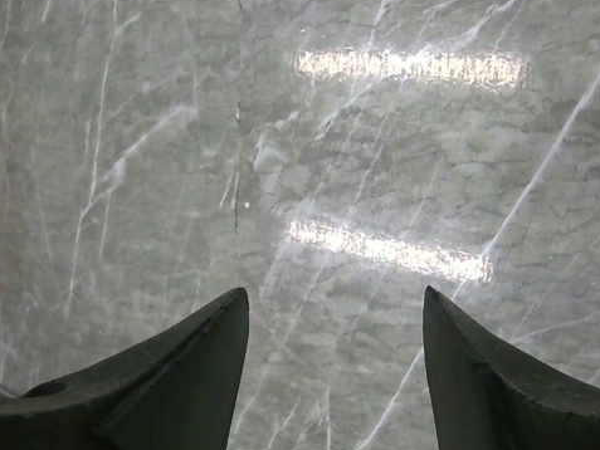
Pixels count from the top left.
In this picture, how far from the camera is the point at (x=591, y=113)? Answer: 20.1 centimeters or so.
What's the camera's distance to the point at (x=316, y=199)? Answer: Close to 28.8 centimeters.
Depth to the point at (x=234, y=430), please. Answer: Its depth is about 36.5 centimeters.
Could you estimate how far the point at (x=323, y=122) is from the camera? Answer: Maybe 27.6 centimeters.
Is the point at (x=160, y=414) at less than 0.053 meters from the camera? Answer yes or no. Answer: no
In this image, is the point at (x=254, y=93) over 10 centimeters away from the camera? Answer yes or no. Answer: yes
